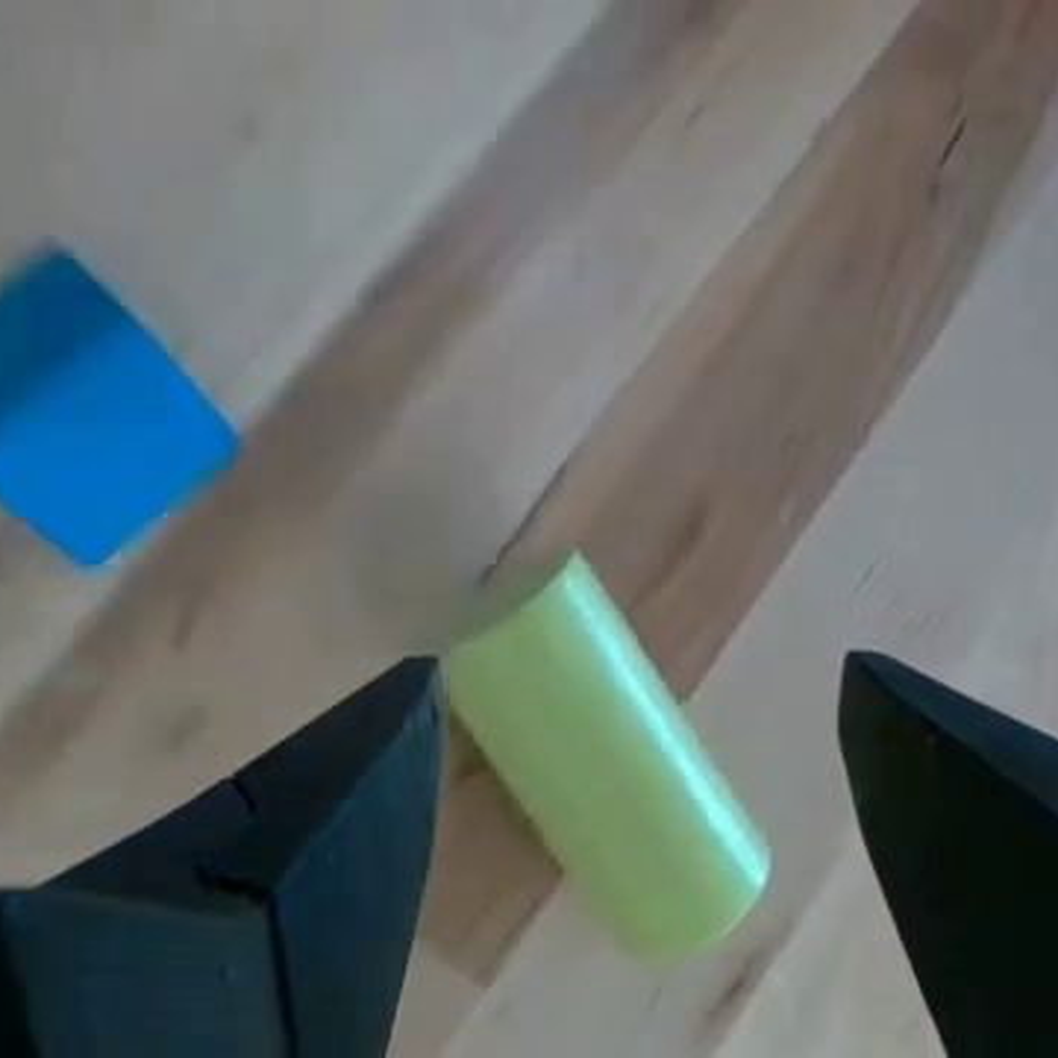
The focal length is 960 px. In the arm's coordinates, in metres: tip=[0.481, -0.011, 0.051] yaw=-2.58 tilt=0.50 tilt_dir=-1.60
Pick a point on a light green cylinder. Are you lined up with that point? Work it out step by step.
Light green cylinder: at (603, 762)
Where the gripper would land: (570, 668)
Gap right in the image ≈ 0.006 m
Gap up in the image ≈ -0.015 m
Image right, in the arm's axes = (cos(yaw), sin(yaw)) = (cos(-2.58), sin(-2.58)) = (-0.846, -0.533)
Image up, in the arm's axes = (-sin(yaw), cos(yaw)) = (0.533, -0.846)
Move = gap right × image right + gap up × image up = 0.006 × (-0.846, -0.533) + (-0.015) × (0.533, -0.846) = (-0.013, 0.009) m
Target = tip + move = (0.481, -0.011) + (-0.013, 0.009) = (0.468, -0.002) m
Distance to move = √((-0.013)² + 0.009²) = 0.016 m
Lined up (within 0.02 m)? 0.016 < 0.02, so yes
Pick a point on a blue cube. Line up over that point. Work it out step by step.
Blue cube: at (63, 404)
Where the gripper would land: (570, 668)
Gap right in the image ≈ -0.069 m
Gap up in the image ≈ 0.036 m
Image right, in the arm's axes = (cos(yaw), sin(yaw)) = (cos(-2.58), sin(-2.58)) = (-0.846, -0.533)
Image up, in the arm's axes = (-sin(yaw), cos(yaw)) = (0.533, -0.846)
Move = gap right × image right + gap up × image up = -0.069 × (-0.846, -0.533) + 0.036 × (0.533, -0.846) = (0.078, 0.006) m
Target = tip + move = (0.481, -0.011) + (0.078, 0.006) = (0.559, -0.005) m
Distance to move = √(0.078² + 0.006²) = 0.078 m
Already lined up (within 0.02 m)? 0.078 ≥ 0.02, so no
